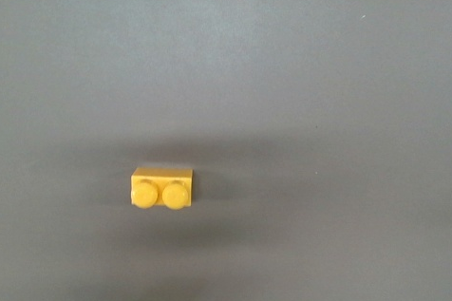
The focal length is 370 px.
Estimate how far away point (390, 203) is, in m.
0.44
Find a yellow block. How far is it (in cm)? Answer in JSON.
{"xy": [155, 186], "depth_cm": 37.6}
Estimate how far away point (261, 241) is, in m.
0.45
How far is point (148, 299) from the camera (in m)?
0.47
